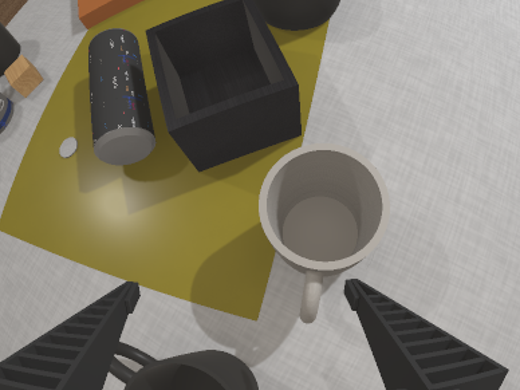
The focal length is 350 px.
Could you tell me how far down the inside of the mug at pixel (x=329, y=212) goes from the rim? Approximately 7.1 cm
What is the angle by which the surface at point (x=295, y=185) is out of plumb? Approximately 3 deg
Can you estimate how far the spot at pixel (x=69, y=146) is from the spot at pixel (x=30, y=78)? Approximately 12.7 cm
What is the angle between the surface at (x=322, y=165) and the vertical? Approximately 1 deg
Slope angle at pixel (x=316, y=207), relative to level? Approximately 0 deg
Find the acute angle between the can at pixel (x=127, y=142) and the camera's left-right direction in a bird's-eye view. Approximately 73 deg
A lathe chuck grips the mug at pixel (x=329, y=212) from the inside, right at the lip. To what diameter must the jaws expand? Approximately 6.3 cm
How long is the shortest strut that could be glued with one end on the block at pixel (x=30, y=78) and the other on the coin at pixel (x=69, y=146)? Approximately 11.4 cm
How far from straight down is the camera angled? Approximately 20 deg
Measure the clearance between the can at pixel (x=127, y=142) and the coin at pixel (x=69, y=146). Approximately 4.2 cm
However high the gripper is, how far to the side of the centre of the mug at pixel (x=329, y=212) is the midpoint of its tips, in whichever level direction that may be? Approximately 6.0 cm
